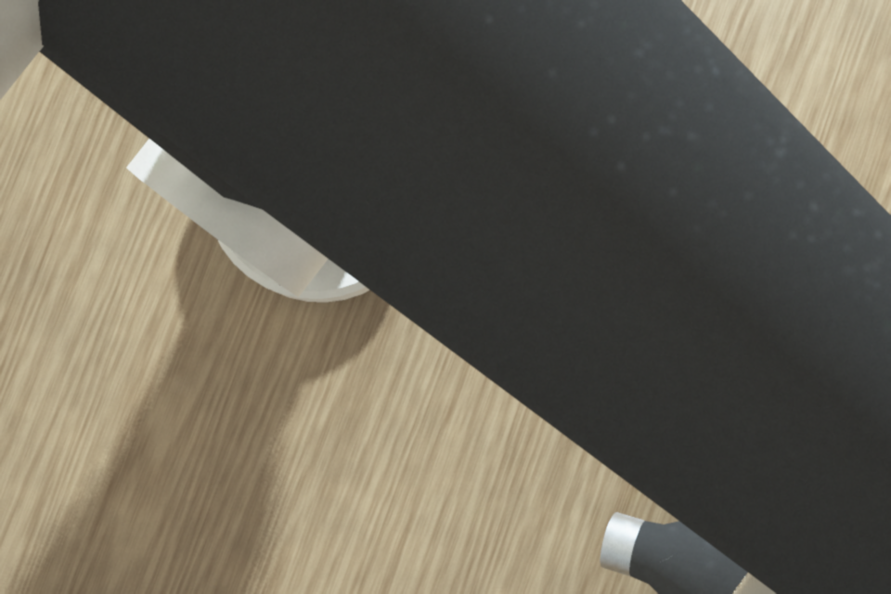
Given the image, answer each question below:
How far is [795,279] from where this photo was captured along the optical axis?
178mm

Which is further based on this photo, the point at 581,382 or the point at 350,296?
the point at 350,296

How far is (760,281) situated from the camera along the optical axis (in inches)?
6.90

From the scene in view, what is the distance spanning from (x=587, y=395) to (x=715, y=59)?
0.192ft

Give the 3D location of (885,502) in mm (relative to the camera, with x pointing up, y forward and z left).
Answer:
(-36, 196, -78)

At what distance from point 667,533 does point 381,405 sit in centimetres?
17.6

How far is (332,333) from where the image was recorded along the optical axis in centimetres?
63.9

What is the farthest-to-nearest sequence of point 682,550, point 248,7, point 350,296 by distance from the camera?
point 350,296, point 682,550, point 248,7

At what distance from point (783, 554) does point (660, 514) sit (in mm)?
435

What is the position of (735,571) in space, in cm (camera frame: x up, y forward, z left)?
(-13.1, 52.7, -13.8)

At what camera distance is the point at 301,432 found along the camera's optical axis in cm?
63.5

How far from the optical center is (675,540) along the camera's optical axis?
0.56 m

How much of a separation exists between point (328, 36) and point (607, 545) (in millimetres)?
468

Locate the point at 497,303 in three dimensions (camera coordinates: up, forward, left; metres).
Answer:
(-0.001, 0.173, -0.008)

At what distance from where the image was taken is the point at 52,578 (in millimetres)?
630

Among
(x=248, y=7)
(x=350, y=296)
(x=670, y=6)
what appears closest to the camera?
(x=248, y=7)

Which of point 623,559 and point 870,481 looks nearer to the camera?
point 870,481

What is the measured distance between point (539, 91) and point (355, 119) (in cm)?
2.6

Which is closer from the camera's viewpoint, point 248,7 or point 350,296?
point 248,7

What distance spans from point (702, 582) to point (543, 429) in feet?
0.44

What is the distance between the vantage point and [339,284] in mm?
606

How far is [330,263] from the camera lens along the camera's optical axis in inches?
23.89

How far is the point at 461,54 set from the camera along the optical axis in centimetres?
15.1
